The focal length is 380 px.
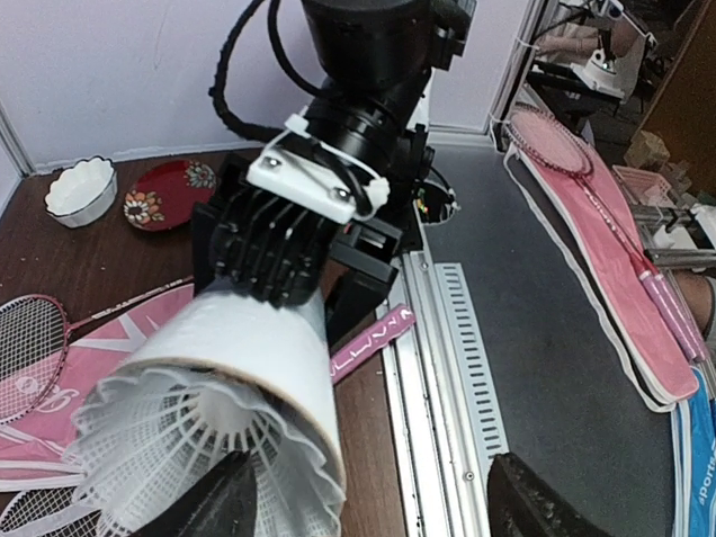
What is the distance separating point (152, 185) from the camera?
554mm

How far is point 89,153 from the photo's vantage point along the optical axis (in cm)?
64.0

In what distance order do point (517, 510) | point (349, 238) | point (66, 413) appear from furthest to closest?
1. point (66, 413)
2. point (349, 238)
3. point (517, 510)

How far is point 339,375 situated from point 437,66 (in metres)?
0.312

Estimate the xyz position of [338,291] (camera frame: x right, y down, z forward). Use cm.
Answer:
(-1.0, 1.1, 19.1)

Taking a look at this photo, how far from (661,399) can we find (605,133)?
9.157 feet

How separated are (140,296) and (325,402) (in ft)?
1.501

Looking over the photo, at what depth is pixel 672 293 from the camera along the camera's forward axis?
0.490m

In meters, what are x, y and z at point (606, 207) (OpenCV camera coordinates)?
(0.469, -0.119, 0.607)

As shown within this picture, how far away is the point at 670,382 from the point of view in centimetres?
39.4

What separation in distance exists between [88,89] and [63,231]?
0.272 m

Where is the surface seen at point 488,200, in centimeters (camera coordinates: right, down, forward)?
(21.5, -11.3, 59.7)

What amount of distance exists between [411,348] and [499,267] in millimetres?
189

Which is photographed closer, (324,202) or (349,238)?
(324,202)

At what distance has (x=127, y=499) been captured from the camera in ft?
0.246

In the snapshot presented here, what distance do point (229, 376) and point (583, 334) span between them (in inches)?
20.63

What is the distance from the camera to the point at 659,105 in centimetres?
189.4

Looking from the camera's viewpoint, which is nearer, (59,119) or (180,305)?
(180,305)

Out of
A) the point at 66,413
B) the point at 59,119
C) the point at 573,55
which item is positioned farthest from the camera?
the point at 573,55

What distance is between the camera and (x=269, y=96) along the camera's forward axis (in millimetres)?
606

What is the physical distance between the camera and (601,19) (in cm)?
51.0

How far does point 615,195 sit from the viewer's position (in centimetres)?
62.7

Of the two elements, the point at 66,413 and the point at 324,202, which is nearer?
the point at 324,202
